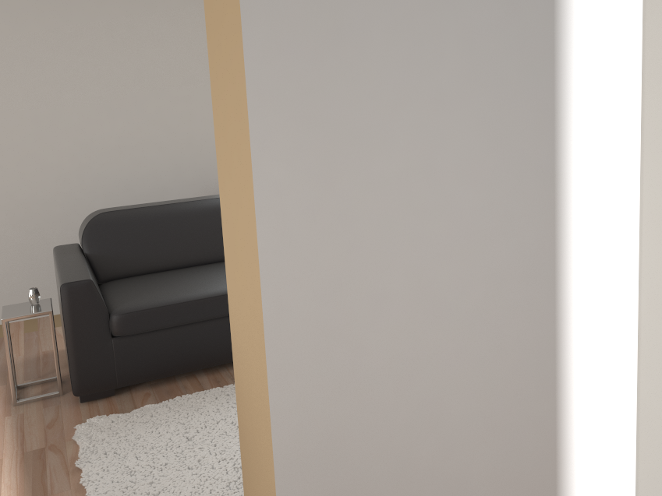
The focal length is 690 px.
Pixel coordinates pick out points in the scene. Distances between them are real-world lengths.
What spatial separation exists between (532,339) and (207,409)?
2.20 metres

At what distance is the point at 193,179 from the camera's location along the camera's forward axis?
5.20 metres

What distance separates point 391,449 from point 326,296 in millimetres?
375

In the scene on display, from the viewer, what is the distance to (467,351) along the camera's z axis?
4.91ft

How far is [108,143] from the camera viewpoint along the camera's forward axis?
4.91 metres

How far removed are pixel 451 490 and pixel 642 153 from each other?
1.17 m

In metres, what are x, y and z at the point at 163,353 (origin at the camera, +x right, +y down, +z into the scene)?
(-0.88, 0.55, 3.71)

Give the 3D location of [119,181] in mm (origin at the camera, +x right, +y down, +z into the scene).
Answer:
(-1529, -489, 4994)

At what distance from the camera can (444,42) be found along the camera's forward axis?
1.32 m

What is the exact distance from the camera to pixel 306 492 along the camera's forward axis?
1.40m

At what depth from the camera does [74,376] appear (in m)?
3.55

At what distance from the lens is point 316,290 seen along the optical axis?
1318 mm

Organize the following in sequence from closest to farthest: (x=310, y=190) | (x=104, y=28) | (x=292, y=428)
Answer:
(x=310, y=190), (x=292, y=428), (x=104, y=28)

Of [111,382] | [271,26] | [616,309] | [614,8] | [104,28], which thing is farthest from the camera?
[104,28]

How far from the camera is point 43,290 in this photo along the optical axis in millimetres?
4950

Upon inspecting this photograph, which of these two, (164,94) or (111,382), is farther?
(164,94)

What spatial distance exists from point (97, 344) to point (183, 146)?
1994 mm

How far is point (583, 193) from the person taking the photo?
154 cm

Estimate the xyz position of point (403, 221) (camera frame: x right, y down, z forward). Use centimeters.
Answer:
(14, -5, 137)

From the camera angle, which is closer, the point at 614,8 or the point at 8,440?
the point at 614,8

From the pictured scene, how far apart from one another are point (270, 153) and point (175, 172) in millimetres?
4076

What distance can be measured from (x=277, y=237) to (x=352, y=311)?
0.22 m

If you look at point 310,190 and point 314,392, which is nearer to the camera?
point 310,190
